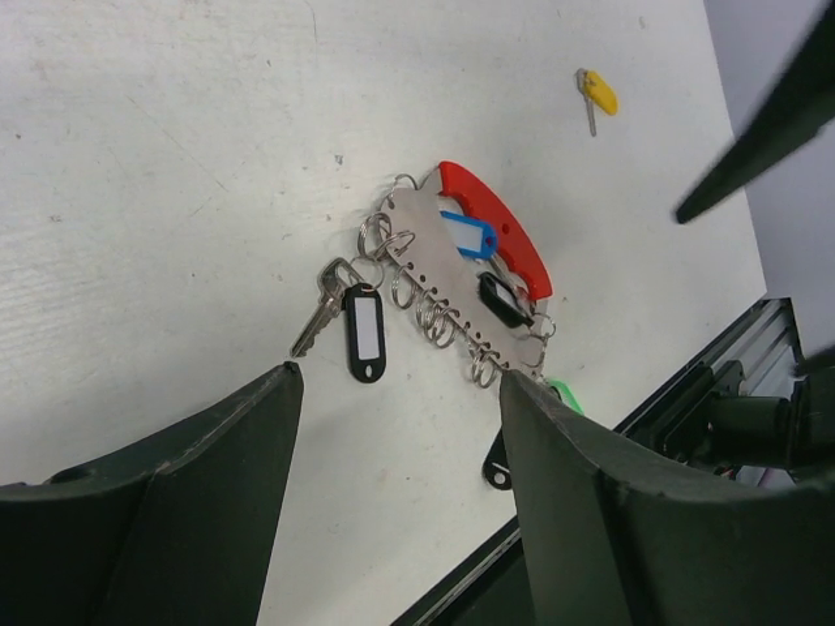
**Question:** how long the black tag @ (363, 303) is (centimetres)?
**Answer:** Around 4.8 centimeters long.

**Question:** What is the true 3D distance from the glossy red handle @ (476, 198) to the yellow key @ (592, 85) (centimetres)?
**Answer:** Close to 18.3 centimeters.

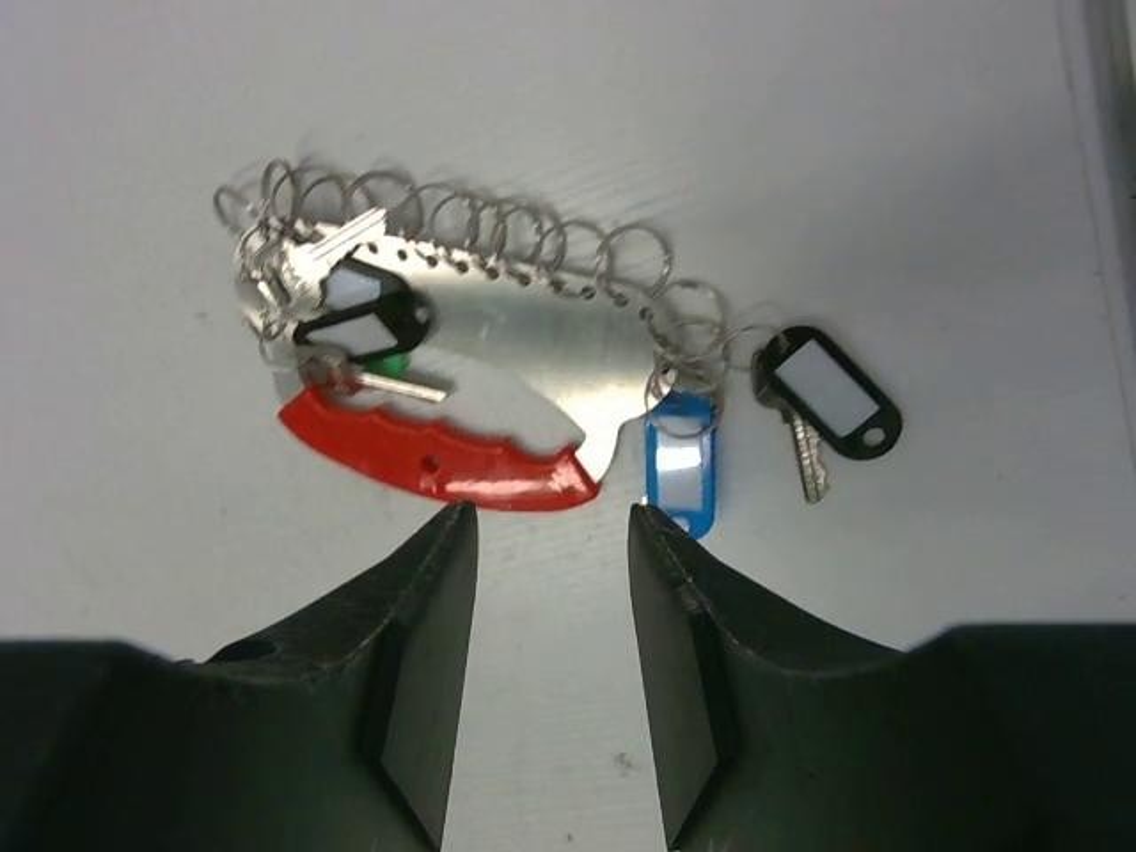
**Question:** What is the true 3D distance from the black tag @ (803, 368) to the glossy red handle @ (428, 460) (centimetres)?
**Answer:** Close to 12.9 centimeters.

